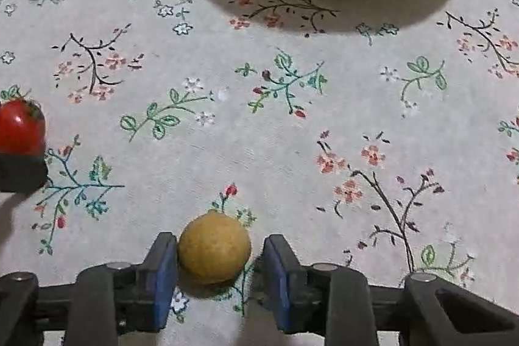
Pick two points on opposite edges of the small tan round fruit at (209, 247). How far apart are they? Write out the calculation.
Actual span ≈ 2.3 cm
Opposite edges: (183, 229), (242, 270)
Span in pixels = √((242 − 183)² + (270 − 229)²) = 72 px
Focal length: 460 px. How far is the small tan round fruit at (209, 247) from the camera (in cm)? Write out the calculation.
Distance = focal length × actual span ÷ span in pixels = 460 × 2.3 ÷ 72 = 14.7 cm
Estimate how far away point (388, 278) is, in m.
0.16
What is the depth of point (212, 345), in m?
0.15
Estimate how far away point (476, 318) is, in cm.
7.0
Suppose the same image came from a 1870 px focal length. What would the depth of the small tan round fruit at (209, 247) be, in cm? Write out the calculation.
Distance = focal length × actual span ÷ span in pixels = 1870 × 2.3 ÷ 72 = 59.7 cm
